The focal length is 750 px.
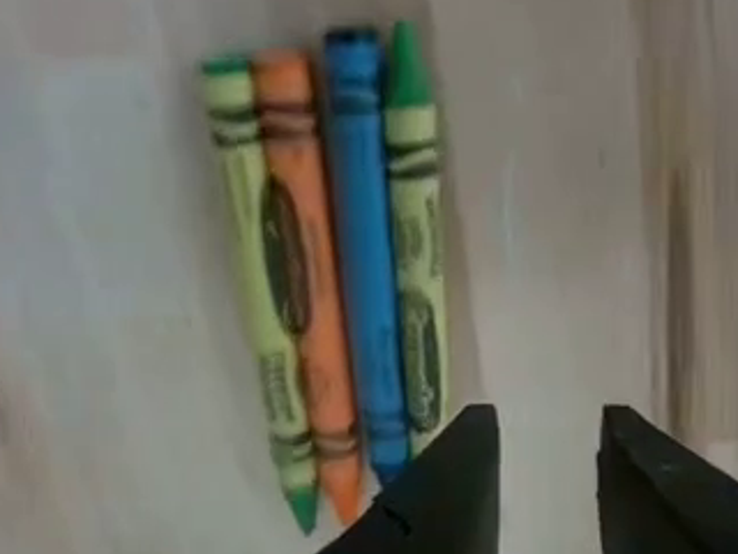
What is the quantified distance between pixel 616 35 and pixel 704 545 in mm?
88

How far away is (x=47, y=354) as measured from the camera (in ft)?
0.50

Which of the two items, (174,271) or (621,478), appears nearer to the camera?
(621,478)

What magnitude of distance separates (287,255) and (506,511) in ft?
0.23

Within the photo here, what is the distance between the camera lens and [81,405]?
0.15 m

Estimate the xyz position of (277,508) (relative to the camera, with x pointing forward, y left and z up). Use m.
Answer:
(0.158, 0.018, -0.048)

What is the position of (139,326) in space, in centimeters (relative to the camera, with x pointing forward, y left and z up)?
(14.8, 4.2, -1.0)

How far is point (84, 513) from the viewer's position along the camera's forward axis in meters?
0.16

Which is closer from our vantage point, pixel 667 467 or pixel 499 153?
pixel 667 467

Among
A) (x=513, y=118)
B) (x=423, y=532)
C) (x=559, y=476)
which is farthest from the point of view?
(x=559, y=476)

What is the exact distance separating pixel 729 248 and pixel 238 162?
8.8cm

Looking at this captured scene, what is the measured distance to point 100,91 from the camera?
0.440 ft

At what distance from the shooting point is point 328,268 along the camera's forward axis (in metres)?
0.13

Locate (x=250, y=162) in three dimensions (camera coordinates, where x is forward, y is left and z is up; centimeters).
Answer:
(12.8, 1.9, 1.8)

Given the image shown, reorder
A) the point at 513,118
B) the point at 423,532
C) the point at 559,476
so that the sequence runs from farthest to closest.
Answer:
the point at 559,476 → the point at 513,118 → the point at 423,532

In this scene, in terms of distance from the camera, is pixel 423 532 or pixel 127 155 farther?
pixel 127 155

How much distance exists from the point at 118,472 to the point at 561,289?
0.10 metres

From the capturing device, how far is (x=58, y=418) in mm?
156

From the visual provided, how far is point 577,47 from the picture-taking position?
0.403ft

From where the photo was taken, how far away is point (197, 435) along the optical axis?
0.15 metres

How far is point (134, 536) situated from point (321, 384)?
0.06 m

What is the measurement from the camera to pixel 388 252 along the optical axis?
0.13 metres

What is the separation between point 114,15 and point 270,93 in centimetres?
2.9
